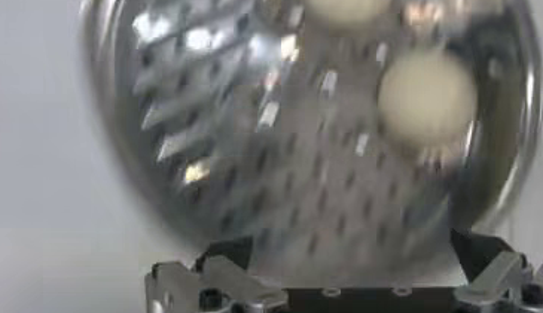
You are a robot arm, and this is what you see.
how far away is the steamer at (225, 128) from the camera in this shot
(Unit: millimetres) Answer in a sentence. Looking through the camera, the steamer at (225, 128) is about 344 mm away.
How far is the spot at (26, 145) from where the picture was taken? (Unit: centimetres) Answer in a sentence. The distance from the camera to the spot at (26, 145) is 45.4 cm.
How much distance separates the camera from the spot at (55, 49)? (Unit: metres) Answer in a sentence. Measured from the camera, the spot at (55, 49) is 0.470 m away.
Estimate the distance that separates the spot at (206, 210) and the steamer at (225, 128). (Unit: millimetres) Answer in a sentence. The vector from the spot at (206, 210) to the steamer at (225, 128) has a length of 57 mm.
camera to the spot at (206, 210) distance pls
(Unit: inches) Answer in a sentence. Measured from the camera, the spot at (206, 210) is 13.1 in away.
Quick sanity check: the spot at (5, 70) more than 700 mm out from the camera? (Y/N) N
